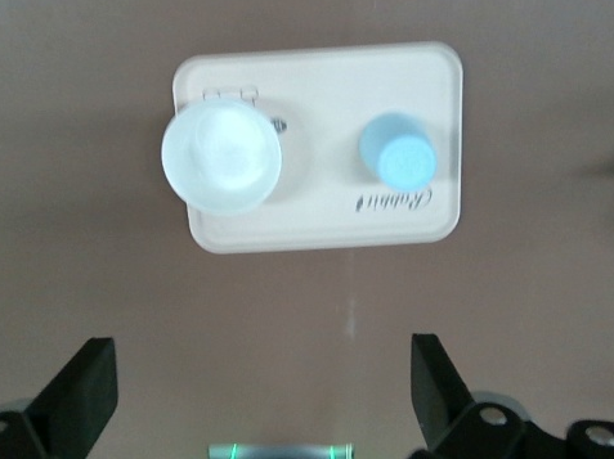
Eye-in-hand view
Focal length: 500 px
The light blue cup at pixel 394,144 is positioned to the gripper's right.
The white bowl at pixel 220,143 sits 38.3 centimetres from the gripper's fingertips.
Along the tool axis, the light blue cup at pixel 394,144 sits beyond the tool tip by 28.7 centimetres.
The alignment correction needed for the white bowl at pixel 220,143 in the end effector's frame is 7.2 centimetres to the left and 4.3 centimetres up.
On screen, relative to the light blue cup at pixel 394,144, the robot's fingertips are lower.
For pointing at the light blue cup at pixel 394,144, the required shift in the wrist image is up.
